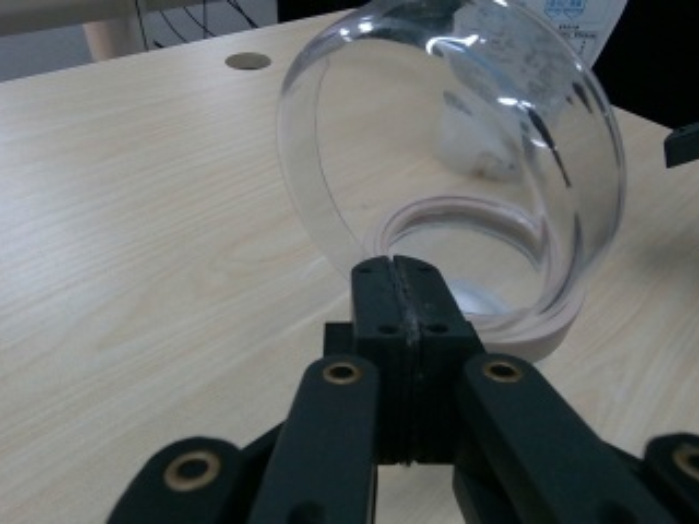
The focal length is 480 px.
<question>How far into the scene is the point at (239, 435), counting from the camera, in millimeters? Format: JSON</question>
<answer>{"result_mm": 216}</answer>
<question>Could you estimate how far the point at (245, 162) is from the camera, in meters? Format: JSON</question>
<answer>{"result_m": 0.371}</answer>
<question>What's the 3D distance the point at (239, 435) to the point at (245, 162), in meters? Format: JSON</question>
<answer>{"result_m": 0.223}</answer>
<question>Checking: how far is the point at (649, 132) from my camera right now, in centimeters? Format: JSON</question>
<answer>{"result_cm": 44.8}</answer>
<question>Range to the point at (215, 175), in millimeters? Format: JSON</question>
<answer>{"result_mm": 356}</answer>
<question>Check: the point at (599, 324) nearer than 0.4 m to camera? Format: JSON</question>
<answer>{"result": true}</answer>
